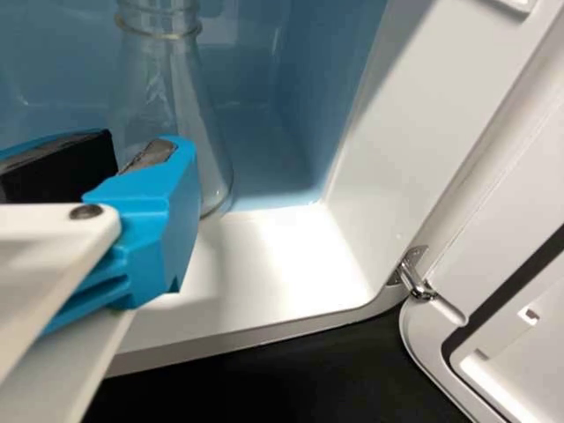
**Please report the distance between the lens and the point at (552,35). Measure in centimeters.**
about 11.8 centimeters

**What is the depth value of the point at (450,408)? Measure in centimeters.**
about 21.0 centimeters

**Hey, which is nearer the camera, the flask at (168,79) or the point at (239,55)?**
the flask at (168,79)

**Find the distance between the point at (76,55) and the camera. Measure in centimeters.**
about 26.4 centimeters

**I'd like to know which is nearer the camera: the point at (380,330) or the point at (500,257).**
the point at (500,257)

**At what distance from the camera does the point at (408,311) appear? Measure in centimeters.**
about 21.0 centimeters

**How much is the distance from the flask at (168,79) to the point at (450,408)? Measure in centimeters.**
about 22.4 centimeters

